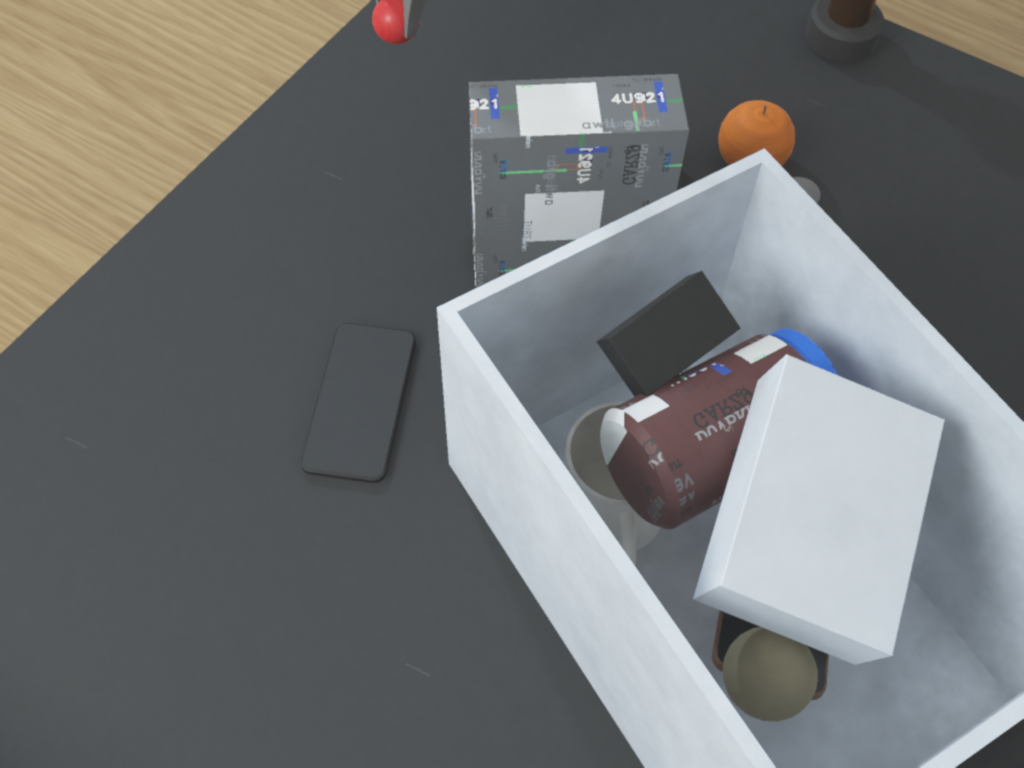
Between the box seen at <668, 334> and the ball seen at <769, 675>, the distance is 22.2 centimetres.
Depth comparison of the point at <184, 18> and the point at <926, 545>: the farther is the point at <184, 18>.
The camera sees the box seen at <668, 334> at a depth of 73.9 centimetres.
